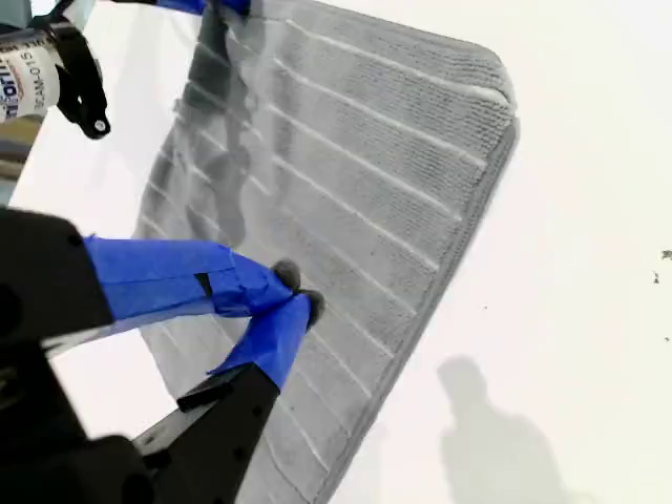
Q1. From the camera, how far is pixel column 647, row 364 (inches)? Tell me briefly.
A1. 6.3 in, roughly.

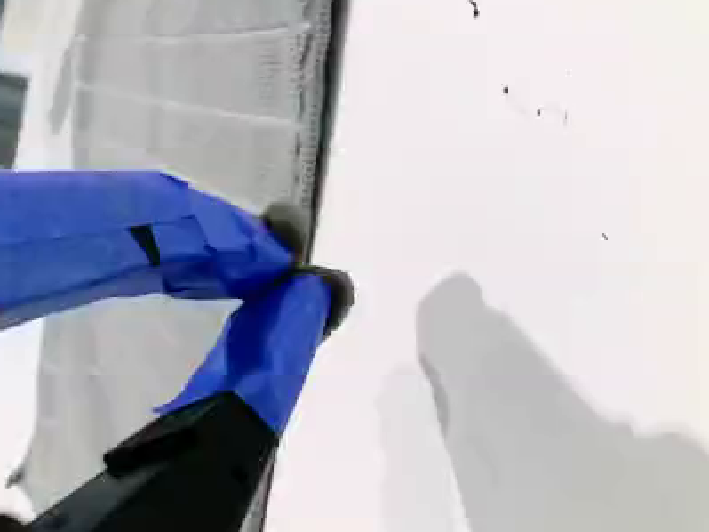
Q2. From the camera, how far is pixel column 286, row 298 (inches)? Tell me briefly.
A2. 4.9 in, roughly.

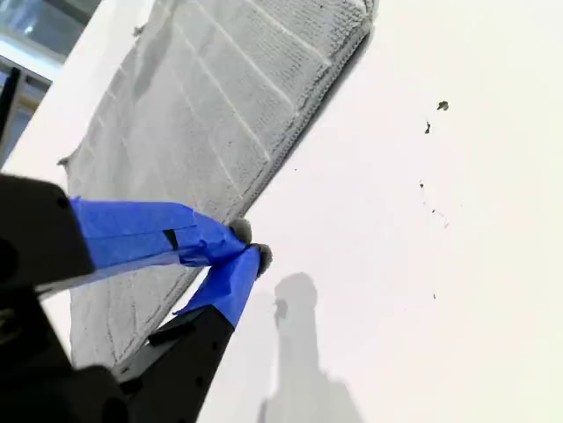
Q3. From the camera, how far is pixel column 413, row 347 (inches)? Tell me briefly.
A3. 4.6 in, roughly.

